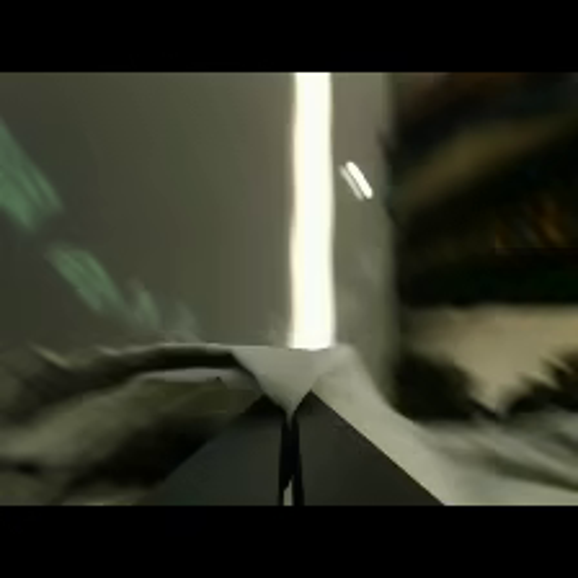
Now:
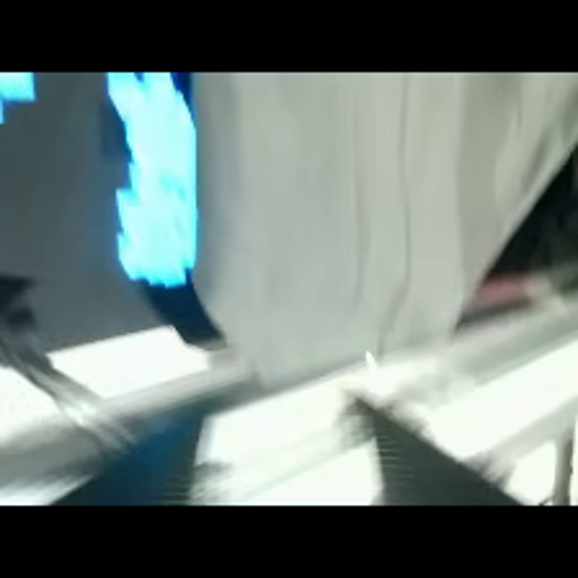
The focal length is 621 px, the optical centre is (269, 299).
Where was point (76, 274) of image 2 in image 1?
out of view
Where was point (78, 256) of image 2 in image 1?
out of view
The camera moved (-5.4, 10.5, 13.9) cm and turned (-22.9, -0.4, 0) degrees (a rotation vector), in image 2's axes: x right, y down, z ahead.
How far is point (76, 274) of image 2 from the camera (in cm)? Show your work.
Same point in image 1: out of view, so can't triangulate
Depth ≈ 23.7 cm
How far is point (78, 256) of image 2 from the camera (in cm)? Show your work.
Same point in image 1: out of view, so can't triangulate
Depth ≈ 23.7 cm
